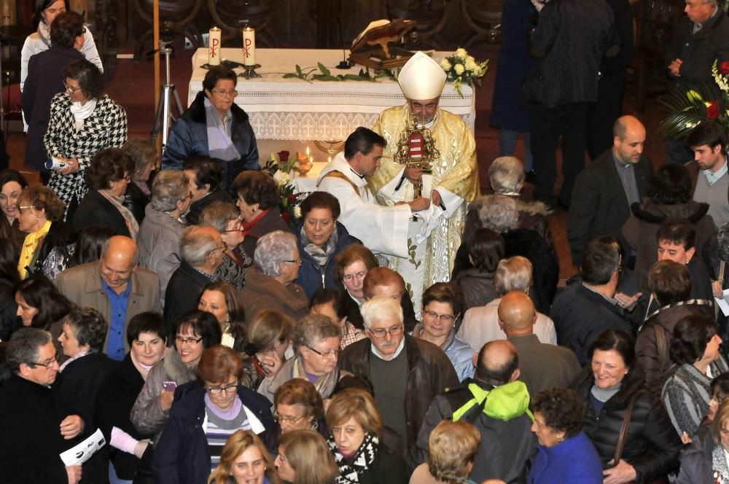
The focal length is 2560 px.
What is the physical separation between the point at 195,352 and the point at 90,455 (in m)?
0.65

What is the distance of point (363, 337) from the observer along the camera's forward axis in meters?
12.6

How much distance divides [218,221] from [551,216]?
24.5 ft

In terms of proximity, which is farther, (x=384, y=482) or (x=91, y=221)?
(x=91, y=221)

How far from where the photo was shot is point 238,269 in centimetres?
1379

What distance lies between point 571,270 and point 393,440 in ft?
28.4

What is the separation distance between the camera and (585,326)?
12872 mm

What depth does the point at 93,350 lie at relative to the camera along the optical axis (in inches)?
460

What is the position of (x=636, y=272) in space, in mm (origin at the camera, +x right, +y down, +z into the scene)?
(1591, 182, 14987)

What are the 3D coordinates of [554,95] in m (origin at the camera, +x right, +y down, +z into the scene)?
(1.48, -1.14, 19.95)

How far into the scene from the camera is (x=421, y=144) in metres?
16.1

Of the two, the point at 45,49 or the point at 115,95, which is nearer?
the point at 45,49

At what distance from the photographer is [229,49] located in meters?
21.6

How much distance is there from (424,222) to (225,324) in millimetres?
4232

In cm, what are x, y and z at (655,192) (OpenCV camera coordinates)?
(169, -29, 1485)

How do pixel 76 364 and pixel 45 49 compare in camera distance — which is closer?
pixel 76 364

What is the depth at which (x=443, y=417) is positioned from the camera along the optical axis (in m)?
10.7

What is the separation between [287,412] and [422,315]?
86.3 inches

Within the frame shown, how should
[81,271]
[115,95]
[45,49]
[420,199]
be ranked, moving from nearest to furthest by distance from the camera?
[81,271] → [420,199] → [45,49] → [115,95]

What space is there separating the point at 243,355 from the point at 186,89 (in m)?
15.3

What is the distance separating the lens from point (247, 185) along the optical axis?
14488mm

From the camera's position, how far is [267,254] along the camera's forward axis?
1305 centimetres

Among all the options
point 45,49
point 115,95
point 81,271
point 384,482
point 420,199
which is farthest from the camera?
point 115,95
